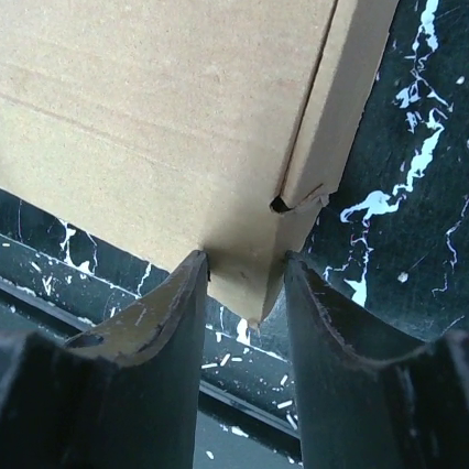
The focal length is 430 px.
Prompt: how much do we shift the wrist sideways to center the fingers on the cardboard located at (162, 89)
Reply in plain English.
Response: Should be 27mm to the left.

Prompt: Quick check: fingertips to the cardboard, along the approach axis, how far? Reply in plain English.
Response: 38mm forward.

